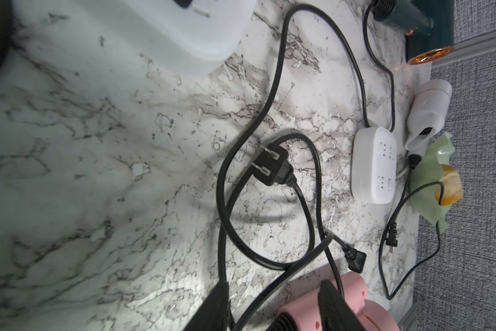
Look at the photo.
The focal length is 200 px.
Move the jaws to point at the loose black plug at [271, 168]: how far each way? Tell me briefly.
=> Shift it 0.000 metres right and 0.032 metres up.
